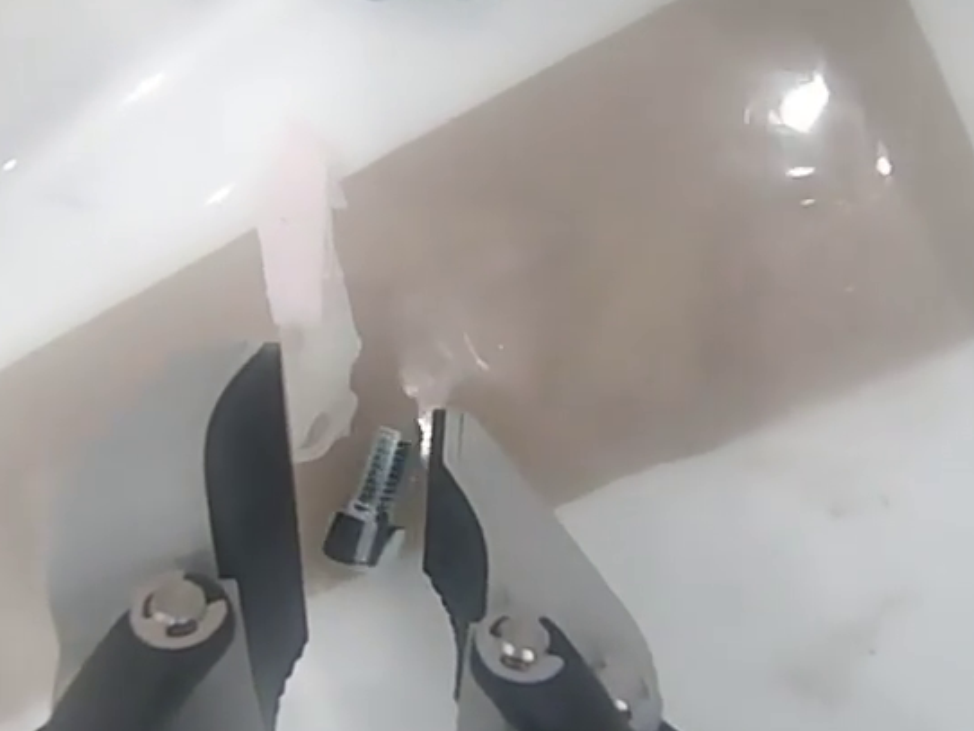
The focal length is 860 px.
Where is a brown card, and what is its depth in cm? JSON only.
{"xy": [717, 209], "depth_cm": 12.5}
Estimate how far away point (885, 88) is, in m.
0.118
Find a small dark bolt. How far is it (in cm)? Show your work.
Location: (365, 500)
Edges: (345, 567), (409, 438)
Span in pixels = √((409 − 345)² + (567 − 438)²) = 144 px
True span ≈ 2.3 cm
Depth = focal length × true span / span in pixels = 860 × 2.3 / 144 = 13.7 cm
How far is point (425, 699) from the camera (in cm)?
14.8
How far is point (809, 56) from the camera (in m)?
0.119
